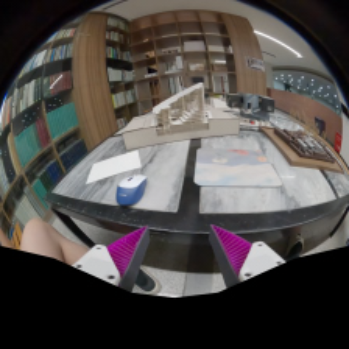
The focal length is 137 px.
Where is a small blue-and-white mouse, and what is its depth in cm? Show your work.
Pixel: (133, 187)
Endpoints: (117, 190), (144, 190)
Apparent span = 144 - 117 = 27 px
Real span ≈ 6.5 cm
Distance from the camera = focal length * real span / apparent span = 137 * 6.5 / 27 = 33.0 cm
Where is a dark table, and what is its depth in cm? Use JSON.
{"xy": [234, 200], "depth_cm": 28.4}
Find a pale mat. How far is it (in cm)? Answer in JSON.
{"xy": [237, 162], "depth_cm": 40.5}
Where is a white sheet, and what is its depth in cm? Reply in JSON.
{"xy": [116, 167], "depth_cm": 46.3}
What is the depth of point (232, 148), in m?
0.490
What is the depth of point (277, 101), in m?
4.095
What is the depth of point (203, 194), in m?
0.314
